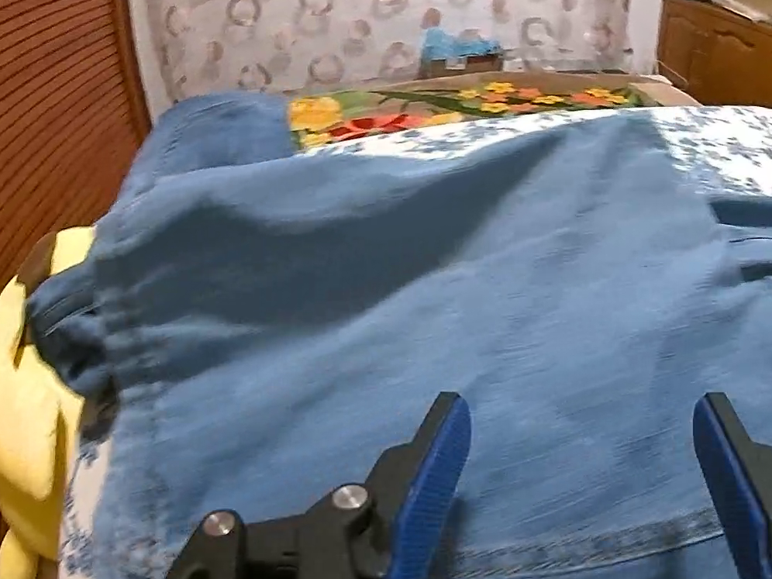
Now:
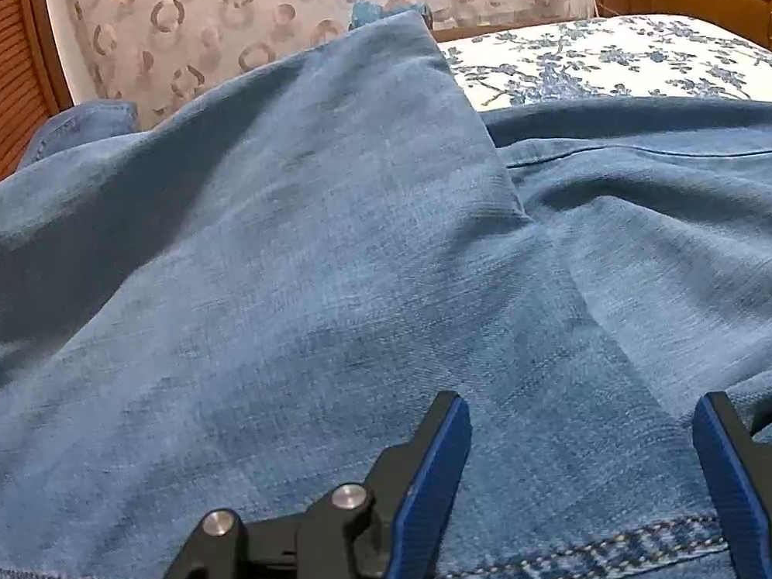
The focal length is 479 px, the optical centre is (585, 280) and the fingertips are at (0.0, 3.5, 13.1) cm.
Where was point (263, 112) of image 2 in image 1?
[536, 167]
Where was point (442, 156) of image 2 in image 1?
[692, 234]
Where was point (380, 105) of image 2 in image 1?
[636, 182]
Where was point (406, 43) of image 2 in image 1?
[647, 136]
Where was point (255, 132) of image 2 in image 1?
[532, 181]
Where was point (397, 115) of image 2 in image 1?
[651, 193]
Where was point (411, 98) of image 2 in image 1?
[658, 181]
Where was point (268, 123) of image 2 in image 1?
[543, 177]
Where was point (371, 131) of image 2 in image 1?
[631, 202]
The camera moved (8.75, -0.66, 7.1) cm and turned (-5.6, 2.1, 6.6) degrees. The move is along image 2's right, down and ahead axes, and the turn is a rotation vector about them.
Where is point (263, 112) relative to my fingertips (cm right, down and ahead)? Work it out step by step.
Match in image 1: (536, 167)
Lens distortion: too large to triangulate
Estimated depth ≈ 14.7 cm
Right of the camera ≈ -12.6 cm
Down from the camera ≈ -6.6 cm
Offset = (right, down, depth) - fingertips = (-12.6, -6.6, 14.7) - (0.0, 3.5, 13.1) = (-12.6, -10.1, 1.6) cm
Would closing now pinch that exact spot? no
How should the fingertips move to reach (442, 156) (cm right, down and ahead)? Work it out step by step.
Match in image 1: (692, 234)
Lens distortion: small
Corrected for the turn = (692, 234) rotated by (5.6, -2.1, -6.6) degrees = (667, 176)
Disparity in x = 667 - 442 = 225 px
Pixels from centre = 667 - 585 = 82 px
Depth = (focal length · move right - pixels from centre · move ahead) / disparity = (479 · 8.75 - 82 · 7.1) / 225 = (4191.25 - 582.2) / 225 = 3609.05 / 225 = 16.0 cm
Right of the camera ≈ -5.0 cm
Down from the camera ≈ -4.4 cm
Offset = (right, down, depth) - fingertips = (-5.0, -4.4, 16.0) - (0.0, 3.5, 13.1) = (-5.0, -7.9, 2.9) cm
Would closing now pinch that exact spot? no
